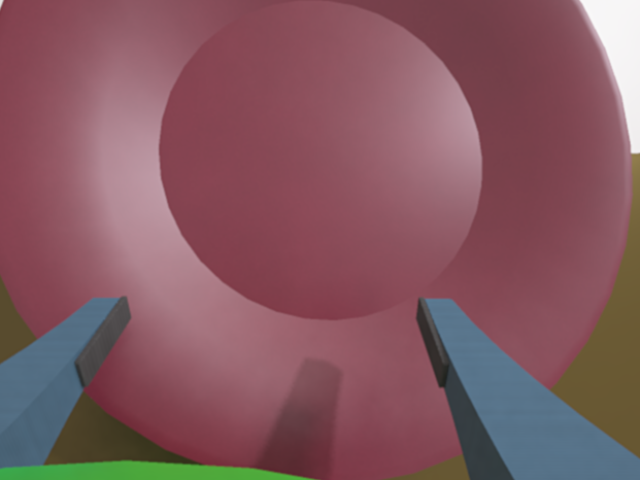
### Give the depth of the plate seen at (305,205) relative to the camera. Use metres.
roughly 0.130 meters

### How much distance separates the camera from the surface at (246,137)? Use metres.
roughly 0.130 meters

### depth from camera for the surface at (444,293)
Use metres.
roughly 0.133 meters

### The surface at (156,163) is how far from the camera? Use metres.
roughly 0.124 meters

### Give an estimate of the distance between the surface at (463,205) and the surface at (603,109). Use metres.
roughly 0.050 meters

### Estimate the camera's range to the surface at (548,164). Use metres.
roughly 0.137 meters

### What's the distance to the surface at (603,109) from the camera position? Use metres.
roughly 0.134 meters

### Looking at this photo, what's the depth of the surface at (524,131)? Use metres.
roughly 0.140 meters

